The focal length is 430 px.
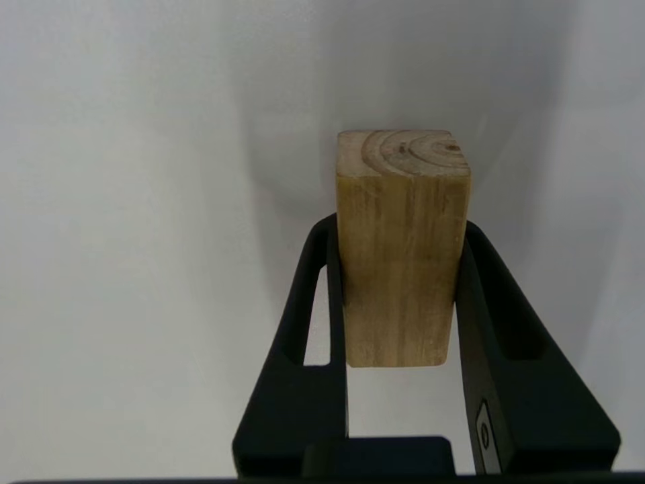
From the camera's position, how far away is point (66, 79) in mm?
121

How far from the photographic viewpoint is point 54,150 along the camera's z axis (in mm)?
132

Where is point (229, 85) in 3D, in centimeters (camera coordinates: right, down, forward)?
(-2.4, -4.1, 11.8)

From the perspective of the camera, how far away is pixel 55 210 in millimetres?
142

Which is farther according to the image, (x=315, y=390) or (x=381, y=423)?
(x=381, y=423)

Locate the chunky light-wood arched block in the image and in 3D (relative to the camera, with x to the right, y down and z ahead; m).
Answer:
(402, 249), at (0.019, 0.002, 0.099)

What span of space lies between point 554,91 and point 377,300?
0.238 feet

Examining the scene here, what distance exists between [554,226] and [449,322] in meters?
0.050

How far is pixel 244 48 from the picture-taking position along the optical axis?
4.43 inches

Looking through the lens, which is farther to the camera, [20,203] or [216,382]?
[216,382]

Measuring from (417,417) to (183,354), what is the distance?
0.097m

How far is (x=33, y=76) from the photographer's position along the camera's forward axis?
12.2cm

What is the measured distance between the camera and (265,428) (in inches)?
2.63

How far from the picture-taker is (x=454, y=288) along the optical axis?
10.4 centimetres

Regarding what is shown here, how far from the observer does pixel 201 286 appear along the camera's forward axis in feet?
0.498

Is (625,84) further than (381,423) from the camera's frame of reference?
No

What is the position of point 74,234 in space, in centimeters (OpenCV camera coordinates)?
(-7.8, -0.2, 14.6)
